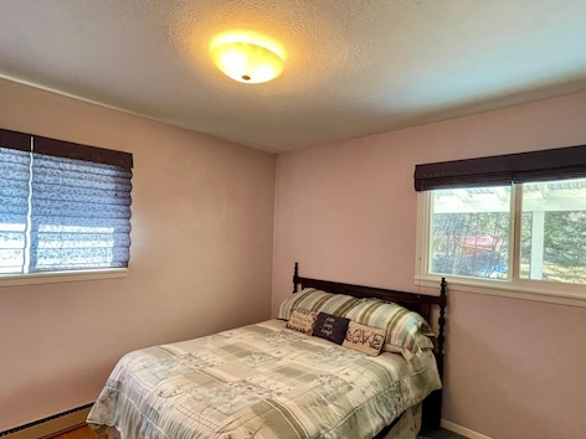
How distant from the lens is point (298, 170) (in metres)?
3.77

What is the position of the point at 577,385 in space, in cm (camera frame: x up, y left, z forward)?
(-104, -176, 211)

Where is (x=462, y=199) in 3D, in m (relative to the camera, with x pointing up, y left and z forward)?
(0.15, -1.32, 2.70)

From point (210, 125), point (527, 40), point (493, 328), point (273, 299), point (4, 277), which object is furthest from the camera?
point (273, 299)

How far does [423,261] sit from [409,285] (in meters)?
0.24

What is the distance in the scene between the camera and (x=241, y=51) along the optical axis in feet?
5.29

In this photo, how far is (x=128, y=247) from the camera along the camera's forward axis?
8.71 ft

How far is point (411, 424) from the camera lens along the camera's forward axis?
227 centimetres

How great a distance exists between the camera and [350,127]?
2.97m

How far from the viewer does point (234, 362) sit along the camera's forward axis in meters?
2.09

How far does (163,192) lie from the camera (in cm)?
291

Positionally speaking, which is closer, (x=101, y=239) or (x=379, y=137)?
(x=101, y=239)

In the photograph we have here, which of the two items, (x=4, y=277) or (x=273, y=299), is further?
(x=273, y=299)

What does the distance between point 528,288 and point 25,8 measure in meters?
3.21

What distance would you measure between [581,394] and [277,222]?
2.91m

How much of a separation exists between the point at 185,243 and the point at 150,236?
0.35 meters

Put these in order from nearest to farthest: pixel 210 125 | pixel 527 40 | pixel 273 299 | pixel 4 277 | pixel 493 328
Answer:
pixel 527 40 < pixel 4 277 < pixel 493 328 < pixel 210 125 < pixel 273 299

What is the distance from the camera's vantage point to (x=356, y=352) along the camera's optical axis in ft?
7.83

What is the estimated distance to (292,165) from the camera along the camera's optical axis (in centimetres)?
384

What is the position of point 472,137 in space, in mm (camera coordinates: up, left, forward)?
(614, -1341, 2631)

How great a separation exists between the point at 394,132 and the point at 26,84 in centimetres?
281

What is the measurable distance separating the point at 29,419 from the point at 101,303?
88cm

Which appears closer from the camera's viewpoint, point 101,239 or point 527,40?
point 527,40
